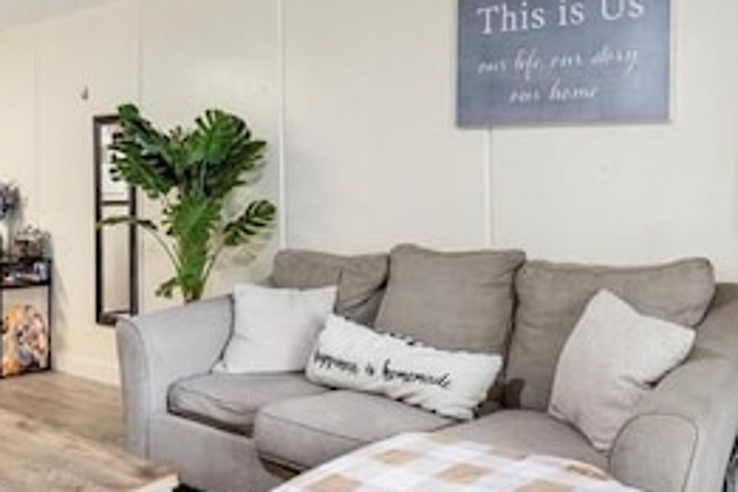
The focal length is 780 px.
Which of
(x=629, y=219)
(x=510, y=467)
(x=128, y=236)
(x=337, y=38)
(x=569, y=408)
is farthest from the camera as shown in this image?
(x=128, y=236)

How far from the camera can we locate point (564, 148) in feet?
10.2

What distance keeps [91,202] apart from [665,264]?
12.5ft

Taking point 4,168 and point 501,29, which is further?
point 4,168

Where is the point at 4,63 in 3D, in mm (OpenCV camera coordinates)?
(-2689, -1369, 5898)

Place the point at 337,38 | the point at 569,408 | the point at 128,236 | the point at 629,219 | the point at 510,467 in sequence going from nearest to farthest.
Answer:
the point at 510,467 → the point at 569,408 → the point at 629,219 → the point at 337,38 → the point at 128,236

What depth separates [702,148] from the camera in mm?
2765

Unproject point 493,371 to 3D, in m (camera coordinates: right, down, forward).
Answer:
(0.43, 0.43, 2.70)

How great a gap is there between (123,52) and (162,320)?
238cm

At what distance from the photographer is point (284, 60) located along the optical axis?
408cm

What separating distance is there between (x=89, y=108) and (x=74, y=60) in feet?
1.24

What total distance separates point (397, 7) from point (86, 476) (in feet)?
7.97

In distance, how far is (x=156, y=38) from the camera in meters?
4.75

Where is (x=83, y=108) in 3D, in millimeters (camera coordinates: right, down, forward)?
(-1874, -921, 5245)

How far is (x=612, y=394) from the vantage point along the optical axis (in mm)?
2298

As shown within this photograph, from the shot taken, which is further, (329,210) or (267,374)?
(329,210)

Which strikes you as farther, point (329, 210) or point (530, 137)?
point (329, 210)

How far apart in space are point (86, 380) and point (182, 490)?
2.26m

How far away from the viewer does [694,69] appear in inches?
109

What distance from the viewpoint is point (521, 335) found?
2.85 m

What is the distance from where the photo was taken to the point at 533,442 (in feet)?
7.51

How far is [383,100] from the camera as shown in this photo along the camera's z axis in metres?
3.67

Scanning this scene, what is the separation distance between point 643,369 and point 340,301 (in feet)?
4.90
